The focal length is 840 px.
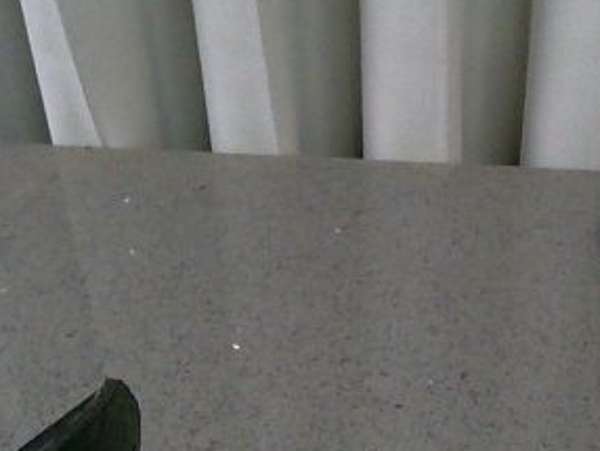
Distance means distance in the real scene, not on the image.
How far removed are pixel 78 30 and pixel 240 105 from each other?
138 millimetres

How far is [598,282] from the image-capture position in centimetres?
53.5

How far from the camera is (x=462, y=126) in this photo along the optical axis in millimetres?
690

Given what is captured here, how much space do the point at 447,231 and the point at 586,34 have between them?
183mm

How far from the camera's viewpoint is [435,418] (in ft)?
1.42

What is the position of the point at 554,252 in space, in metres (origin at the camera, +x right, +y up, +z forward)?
(0.178, -0.019, 0.569)

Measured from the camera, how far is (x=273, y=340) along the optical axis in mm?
501

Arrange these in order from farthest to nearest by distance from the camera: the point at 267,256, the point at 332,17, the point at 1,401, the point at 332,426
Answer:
the point at 332,17 → the point at 267,256 → the point at 1,401 → the point at 332,426

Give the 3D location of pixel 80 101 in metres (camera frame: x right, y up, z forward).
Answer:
(-0.180, 0.103, 0.723)

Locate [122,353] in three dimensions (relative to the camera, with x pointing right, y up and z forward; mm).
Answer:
(-101, -74, 498)

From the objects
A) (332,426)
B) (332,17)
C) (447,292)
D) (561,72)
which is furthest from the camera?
(332,17)

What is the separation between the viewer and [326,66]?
27.80 inches

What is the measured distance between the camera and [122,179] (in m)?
0.70

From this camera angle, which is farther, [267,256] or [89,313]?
[267,256]

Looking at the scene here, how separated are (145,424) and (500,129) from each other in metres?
0.41

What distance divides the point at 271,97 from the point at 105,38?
14.2cm

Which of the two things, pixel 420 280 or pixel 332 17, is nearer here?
pixel 420 280

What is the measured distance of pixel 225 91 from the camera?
2.312 feet

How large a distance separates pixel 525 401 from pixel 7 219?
412 mm

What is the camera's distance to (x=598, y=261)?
21.86 inches

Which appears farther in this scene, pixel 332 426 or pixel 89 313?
pixel 89 313

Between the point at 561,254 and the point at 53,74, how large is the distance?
0.43m

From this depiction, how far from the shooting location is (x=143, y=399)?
46.1 centimetres
